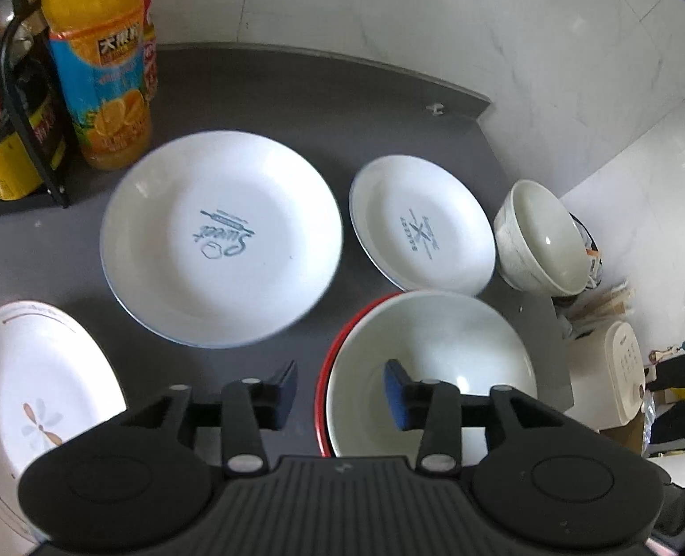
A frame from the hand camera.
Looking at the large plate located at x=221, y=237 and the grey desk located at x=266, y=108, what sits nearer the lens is the large plate.
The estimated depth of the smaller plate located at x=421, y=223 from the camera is 0.36 m.
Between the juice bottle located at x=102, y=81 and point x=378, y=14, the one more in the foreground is the juice bottle located at x=102, y=81.
